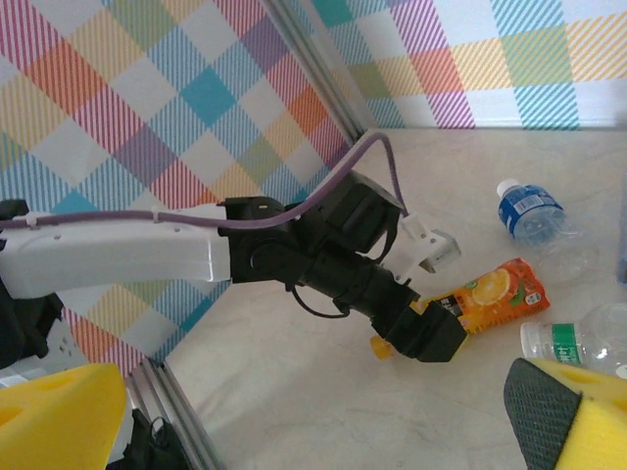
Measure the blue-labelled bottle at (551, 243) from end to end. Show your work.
Physical span: about 15.9 cm
Opposite edges: (499, 184), (581, 277)
Span in the image = sqrt((581 - 499)^2 + (277 - 184)^2) = 124 px
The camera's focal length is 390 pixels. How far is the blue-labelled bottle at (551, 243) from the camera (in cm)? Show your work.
Distance = focal length * physical span / span in the image = 390 * 15.9 / 124 = 50.0 cm
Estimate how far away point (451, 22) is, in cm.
59.6
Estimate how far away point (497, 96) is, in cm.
64.2
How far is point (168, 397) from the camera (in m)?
0.691
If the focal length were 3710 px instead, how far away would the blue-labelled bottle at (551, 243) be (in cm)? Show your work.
Distance = focal length * physical span / span in the image = 3710 * 15.9 / 124 = 475.7 cm
